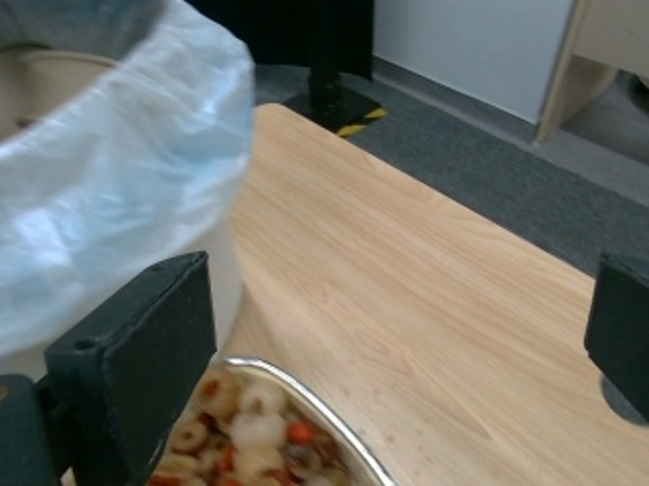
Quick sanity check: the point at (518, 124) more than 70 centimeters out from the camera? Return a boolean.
True
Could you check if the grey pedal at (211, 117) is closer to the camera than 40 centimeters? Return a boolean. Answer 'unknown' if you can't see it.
unknown
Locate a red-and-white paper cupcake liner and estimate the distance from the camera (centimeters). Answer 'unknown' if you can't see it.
unknown
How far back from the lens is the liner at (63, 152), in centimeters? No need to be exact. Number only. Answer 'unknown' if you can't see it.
17
